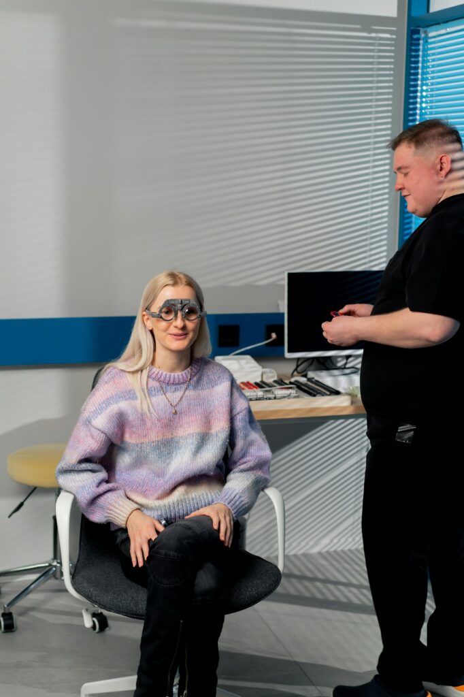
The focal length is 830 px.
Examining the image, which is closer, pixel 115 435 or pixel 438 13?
pixel 115 435

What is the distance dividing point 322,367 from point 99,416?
157cm

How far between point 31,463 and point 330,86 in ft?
6.61

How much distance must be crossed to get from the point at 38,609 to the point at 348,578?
1.30 m

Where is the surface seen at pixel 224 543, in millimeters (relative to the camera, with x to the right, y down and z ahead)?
(-21, 523, 2217)

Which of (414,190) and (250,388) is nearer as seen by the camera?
(414,190)

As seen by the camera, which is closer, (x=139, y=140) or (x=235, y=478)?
(x=235, y=478)

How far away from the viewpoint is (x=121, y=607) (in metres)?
2.15

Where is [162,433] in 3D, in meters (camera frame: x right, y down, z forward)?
(-0.20, 0.25, 2.40)

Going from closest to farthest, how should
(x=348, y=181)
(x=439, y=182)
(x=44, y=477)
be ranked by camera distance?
1. (x=439, y=182)
2. (x=44, y=477)
3. (x=348, y=181)

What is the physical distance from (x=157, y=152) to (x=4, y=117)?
607 mm

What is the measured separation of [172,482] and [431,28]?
2.41 m

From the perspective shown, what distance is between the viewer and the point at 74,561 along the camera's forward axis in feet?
11.3

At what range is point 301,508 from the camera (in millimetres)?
3801

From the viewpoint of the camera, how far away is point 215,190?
346 centimetres

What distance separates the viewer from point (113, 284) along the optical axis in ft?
11.1

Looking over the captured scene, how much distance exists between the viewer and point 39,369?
3.34 metres

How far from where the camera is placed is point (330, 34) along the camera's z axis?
3545 millimetres

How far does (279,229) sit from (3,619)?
191 centimetres

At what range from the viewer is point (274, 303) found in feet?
11.9

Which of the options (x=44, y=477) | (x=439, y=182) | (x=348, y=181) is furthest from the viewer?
(x=348, y=181)

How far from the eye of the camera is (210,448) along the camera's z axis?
243 centimetres

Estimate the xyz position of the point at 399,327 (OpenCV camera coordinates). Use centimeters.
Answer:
(46, -6, 228)
